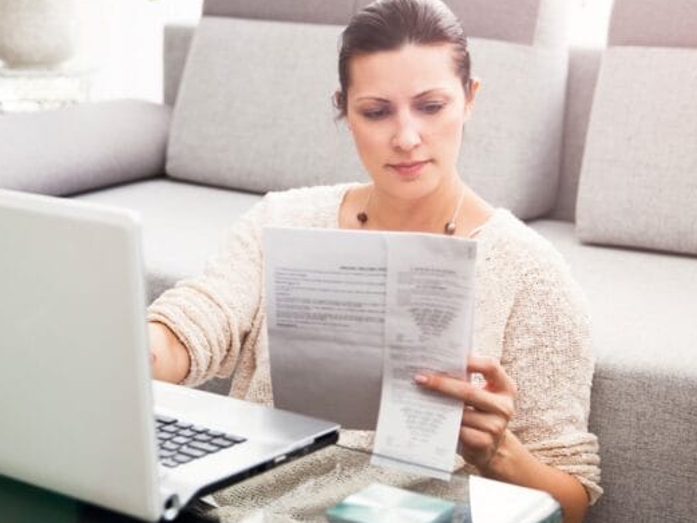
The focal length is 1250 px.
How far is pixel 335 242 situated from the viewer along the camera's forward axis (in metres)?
1.16

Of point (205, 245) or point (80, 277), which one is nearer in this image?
point (80, 277)

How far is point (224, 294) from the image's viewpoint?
60.1 inches

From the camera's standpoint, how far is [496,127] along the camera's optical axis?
2.39m

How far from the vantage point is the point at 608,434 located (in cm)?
168

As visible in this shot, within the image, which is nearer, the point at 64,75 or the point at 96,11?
the point at 64,75

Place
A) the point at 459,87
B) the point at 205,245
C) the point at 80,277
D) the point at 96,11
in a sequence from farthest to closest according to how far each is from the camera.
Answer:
the point at 96,11
the point at 205,245
the point at 459,87
the point at 80,277

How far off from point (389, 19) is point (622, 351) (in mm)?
579

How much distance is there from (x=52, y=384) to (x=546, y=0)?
5.71 feet

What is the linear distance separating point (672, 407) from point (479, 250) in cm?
38

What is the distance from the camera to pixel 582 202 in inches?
90.2

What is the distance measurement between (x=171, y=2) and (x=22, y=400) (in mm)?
2757

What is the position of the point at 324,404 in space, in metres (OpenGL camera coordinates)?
(-0.03, -0.15, -1.30)

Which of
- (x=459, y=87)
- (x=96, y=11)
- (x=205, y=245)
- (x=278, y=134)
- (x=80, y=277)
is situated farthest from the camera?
(x=96, y=11)

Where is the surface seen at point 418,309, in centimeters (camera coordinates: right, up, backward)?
(6, -4, -114)

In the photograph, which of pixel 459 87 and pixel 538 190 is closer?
pixel 459 87

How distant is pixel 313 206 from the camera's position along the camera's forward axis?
5.29 feet

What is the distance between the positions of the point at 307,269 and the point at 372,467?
0.65ft

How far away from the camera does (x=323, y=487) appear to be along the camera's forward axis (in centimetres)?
115

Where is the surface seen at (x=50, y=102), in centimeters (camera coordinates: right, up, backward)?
(-72, 38, -300)

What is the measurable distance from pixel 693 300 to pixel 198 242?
85 centimetres

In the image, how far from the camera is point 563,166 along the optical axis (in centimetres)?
254

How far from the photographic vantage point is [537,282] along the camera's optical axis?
1.45 m
